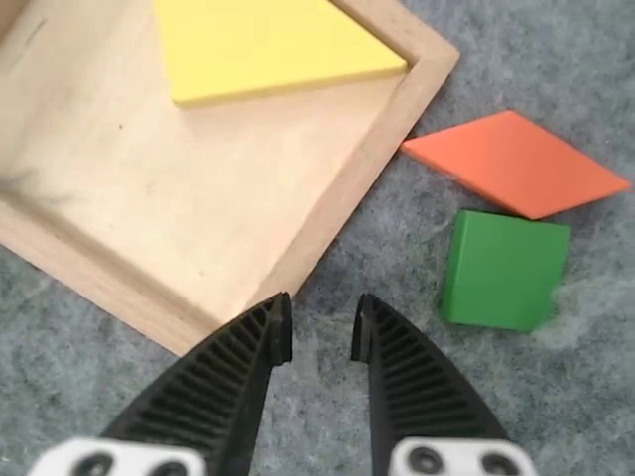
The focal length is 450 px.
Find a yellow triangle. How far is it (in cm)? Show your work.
Pixel: (269, 45)
Edges: (163, 53), (358, 24)
Apparent size = sqrt((358 - 163)**2 + (53 - 24)**2) = 197 px
Real size ~ 5.6 cm
Distance = focal length * real size / apparent size = 450 * 5.6 / 197 = 12.8 cm
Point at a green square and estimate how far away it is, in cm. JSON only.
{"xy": [505, 271], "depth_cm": 14.1}
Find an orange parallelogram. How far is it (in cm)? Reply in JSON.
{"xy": [516, 164], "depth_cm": 13.8}
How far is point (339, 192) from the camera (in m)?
0.13
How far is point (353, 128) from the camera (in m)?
0.14
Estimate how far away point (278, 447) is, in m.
0.15
